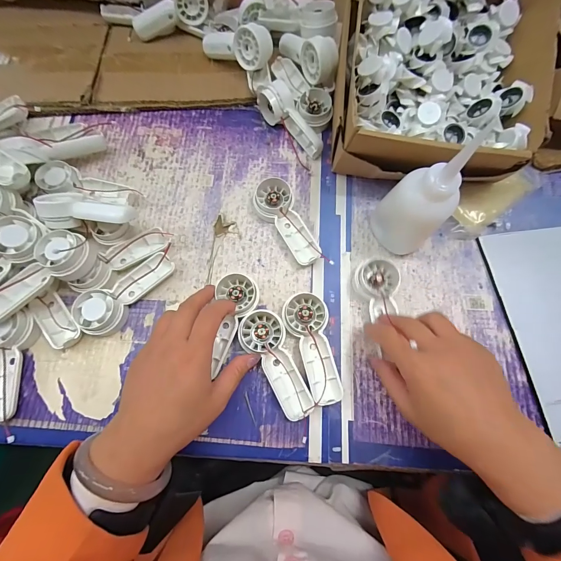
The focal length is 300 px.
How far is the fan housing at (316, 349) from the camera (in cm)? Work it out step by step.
Endpoints: (298, 293), (335, 403)
Actual size ≈ 11.9 cm
Size in pixels = sqrt((335 - 298)^2 + (403 - 293)^2) = 116 px
Depth = focal length * actual size / size in pixels = 300 * 11.9 / 116 = 30.8 cm
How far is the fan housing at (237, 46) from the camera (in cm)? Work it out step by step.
Endpoints: (202, 46), (273, 46)
Actual size ≈ 9.4 cm
Size in pixels = 273 - 202 = 71 px
Depth = focal length * actual size / size in pixels = 300 * 9.4 / 71 = 39.7 cm
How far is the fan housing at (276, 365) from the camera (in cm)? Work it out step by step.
Endpoints: (250, 311), (303, 418)
Actual size ≈ 12.0 cm
Size in pixels = sqrt((303 - 250)^2 + (418 - 311)^2) = 119 px
Depth = focal length * actual size / size in pixels = 300 * 12.0 / 119 = 30.3 cm
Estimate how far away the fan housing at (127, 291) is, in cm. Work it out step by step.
Endpoints: (72, 319), (174, 264)
Actual size ≈ 12.4 cm
Size in pixels = sqrt((174 - 72)^2 + (319 - 264)^2) = 116 px
Depth = focal length * actual size / size in pixels = 300 * 12.4 / 116 = 32.1 cm
